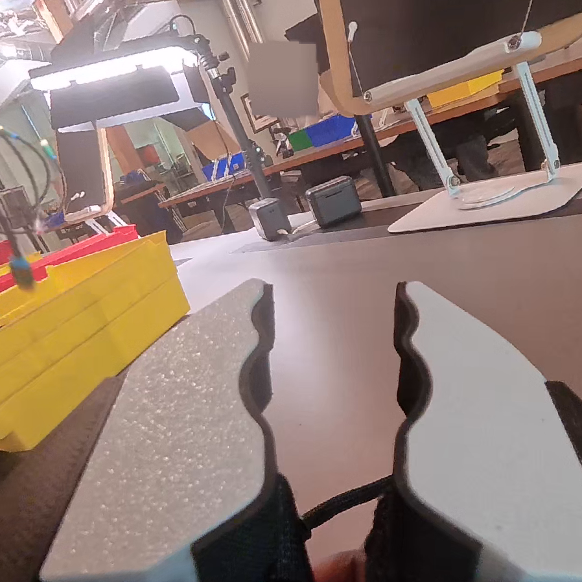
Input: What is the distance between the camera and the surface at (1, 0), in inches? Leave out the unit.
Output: 184.5
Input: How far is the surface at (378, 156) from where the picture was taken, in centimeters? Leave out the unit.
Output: 187.0
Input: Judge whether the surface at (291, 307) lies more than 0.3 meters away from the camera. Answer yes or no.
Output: Yes
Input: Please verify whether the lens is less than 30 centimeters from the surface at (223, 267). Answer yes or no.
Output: No
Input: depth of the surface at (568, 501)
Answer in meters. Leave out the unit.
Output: 0.067
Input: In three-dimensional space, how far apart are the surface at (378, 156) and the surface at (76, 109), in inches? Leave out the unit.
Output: 44.5
